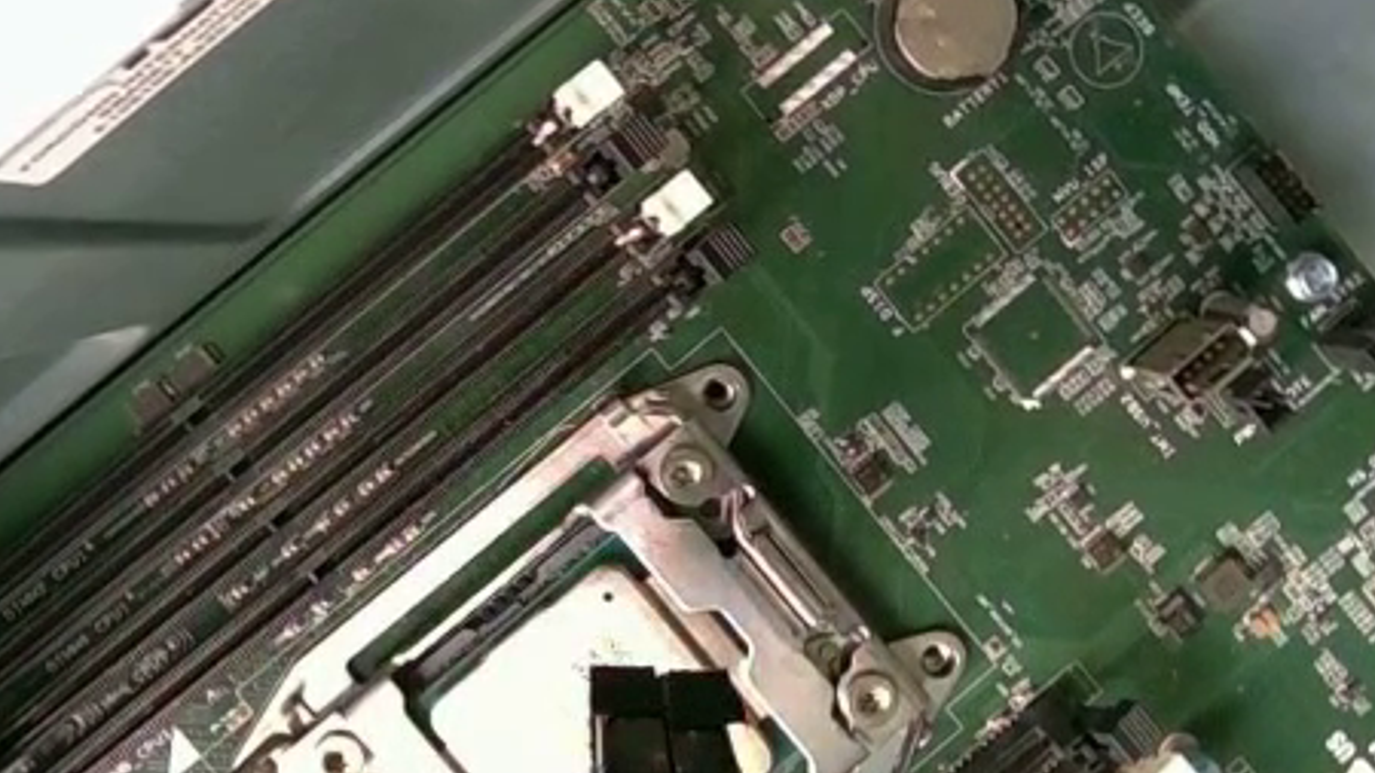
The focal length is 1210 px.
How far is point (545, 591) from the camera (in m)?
0.188
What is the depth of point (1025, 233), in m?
0.196
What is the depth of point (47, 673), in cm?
18.9
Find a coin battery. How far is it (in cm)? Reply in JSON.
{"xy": [954, 22], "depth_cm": 19.0}
